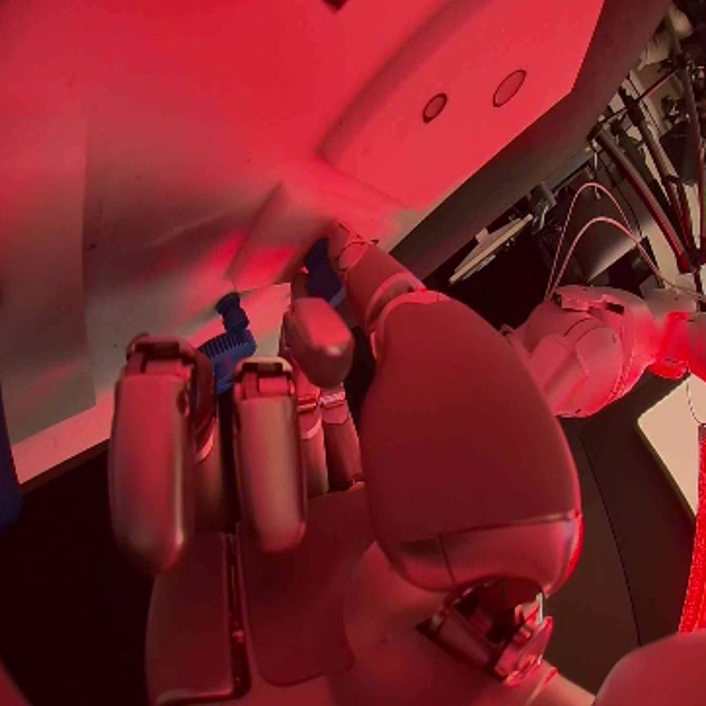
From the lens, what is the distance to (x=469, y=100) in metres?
0.093

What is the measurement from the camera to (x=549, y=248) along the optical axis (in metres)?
1.830

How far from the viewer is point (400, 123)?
0.088m

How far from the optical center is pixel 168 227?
0.236 ft

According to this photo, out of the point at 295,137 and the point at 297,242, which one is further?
the point at 297,242

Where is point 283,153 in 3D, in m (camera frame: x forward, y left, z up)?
(0.079, 0.025, 0.055)

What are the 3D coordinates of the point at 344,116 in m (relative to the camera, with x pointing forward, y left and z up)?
(0.079, 0.004, 0.068)

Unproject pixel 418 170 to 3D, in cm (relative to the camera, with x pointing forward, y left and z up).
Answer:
(12.6, -3.5, 7.9)

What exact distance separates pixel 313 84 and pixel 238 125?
24 millimetres

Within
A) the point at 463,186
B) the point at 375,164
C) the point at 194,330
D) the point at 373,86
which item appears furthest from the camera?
the point at 463,186

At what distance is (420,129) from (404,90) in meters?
0.027

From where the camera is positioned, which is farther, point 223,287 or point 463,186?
point 463,186

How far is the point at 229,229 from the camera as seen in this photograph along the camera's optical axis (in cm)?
9.4

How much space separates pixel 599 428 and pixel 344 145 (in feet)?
8.935

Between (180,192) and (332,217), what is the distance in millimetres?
76

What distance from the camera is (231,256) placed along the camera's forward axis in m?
0.109

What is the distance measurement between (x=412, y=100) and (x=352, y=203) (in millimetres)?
55

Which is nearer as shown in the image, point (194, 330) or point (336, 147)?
point (336, 147)

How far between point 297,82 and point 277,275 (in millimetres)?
86

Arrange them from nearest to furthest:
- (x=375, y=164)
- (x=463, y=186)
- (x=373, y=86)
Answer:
1. (x=373, y=86)
2. (x=375, y=164)
3. (x=463, y=186)

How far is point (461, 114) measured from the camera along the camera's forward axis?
99mm

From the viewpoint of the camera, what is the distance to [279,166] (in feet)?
0.272

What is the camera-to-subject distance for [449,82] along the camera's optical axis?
78mm
